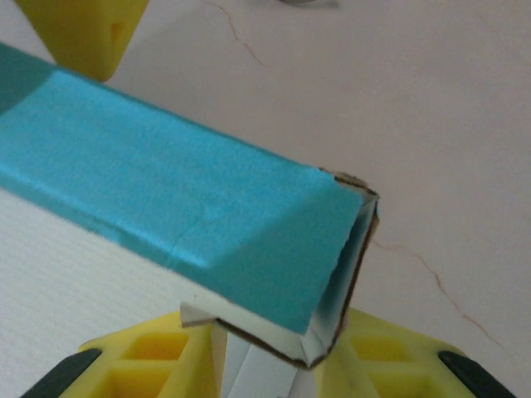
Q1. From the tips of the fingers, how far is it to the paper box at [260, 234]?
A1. From the fingertips, the distance to the paper box at [260, 234] comes to 4.6 cm.

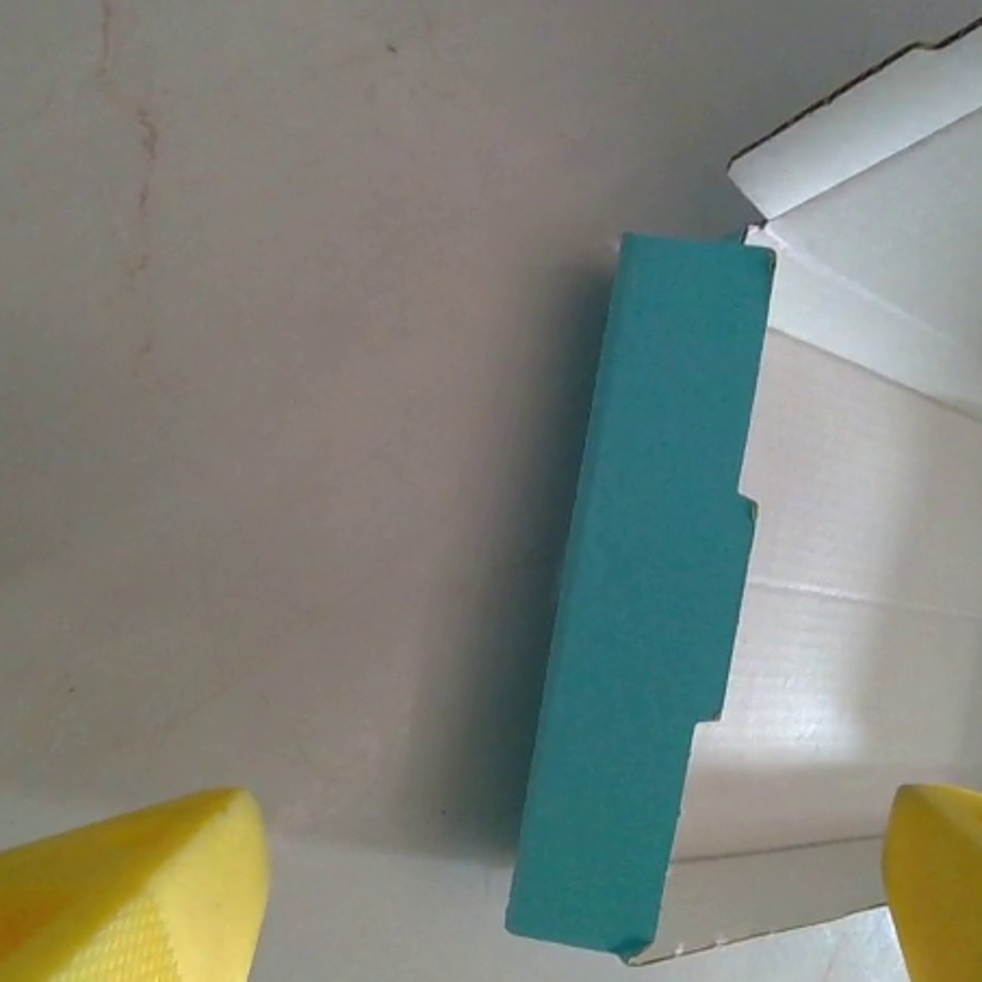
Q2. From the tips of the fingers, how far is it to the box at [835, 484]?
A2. From the fingertips, the distance to the box at [835, 484] comes to 15.6 cm.

